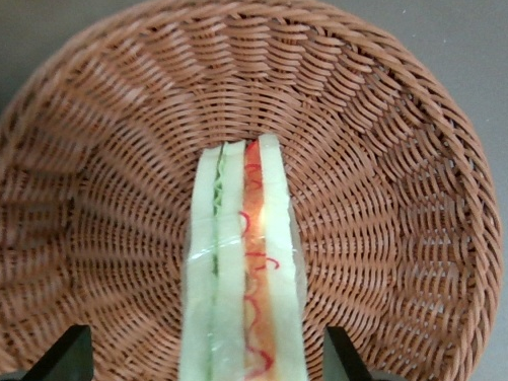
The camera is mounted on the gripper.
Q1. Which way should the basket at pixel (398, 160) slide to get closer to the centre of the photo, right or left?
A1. Left.

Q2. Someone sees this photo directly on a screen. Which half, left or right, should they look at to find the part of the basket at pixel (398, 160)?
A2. Right.

